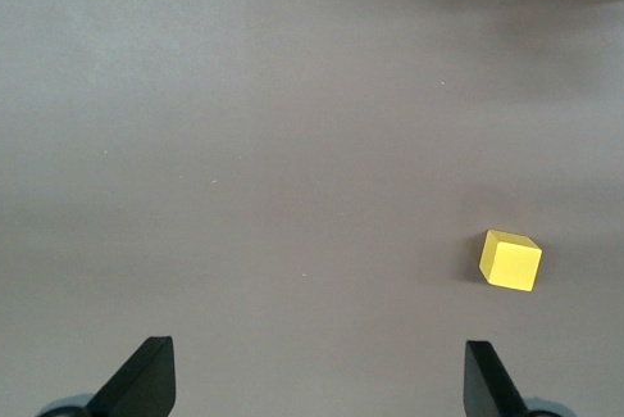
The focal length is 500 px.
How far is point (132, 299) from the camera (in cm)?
60.2
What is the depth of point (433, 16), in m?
0.536
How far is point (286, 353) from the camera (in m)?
0.608
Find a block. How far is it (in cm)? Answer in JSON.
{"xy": [509, 263], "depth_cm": 53.2}
